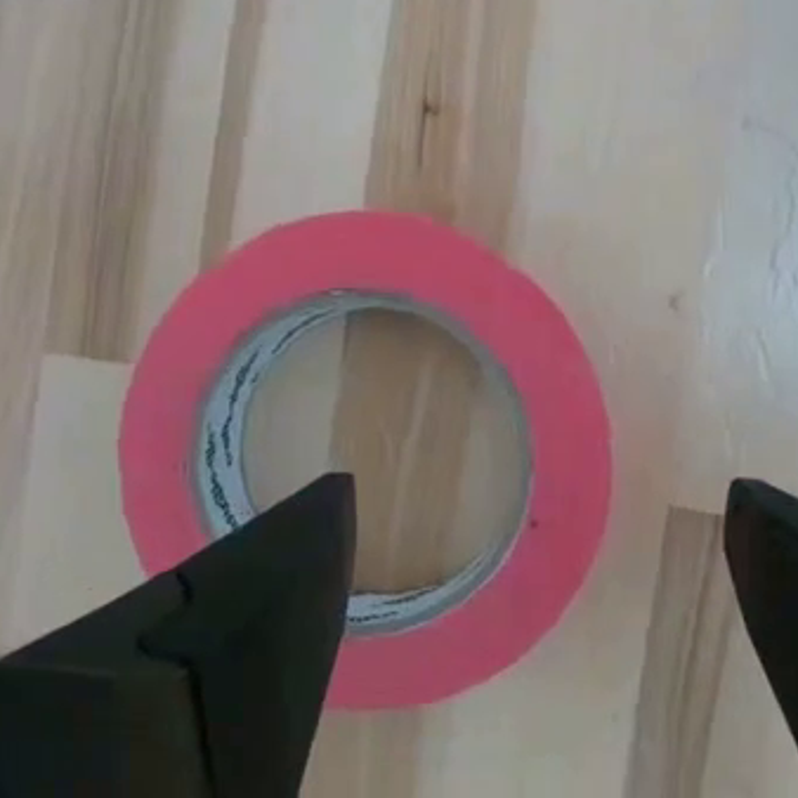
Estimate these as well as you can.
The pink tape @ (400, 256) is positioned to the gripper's left.
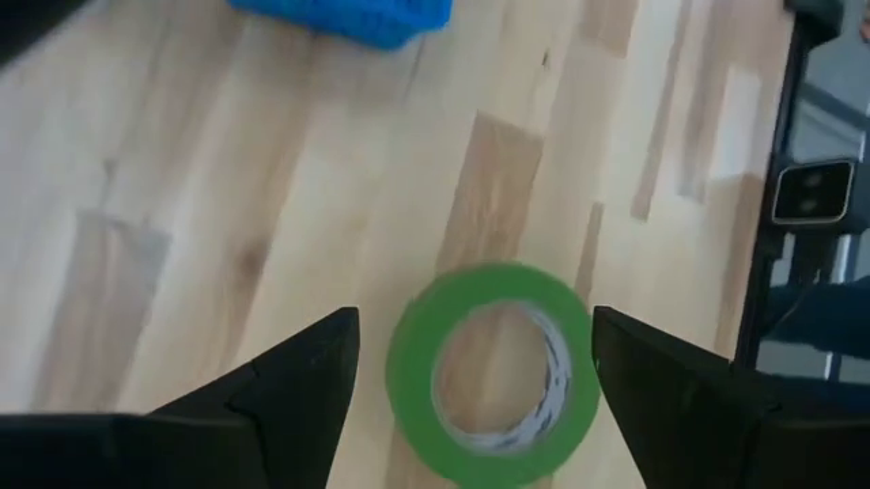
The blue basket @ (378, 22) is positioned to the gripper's left.
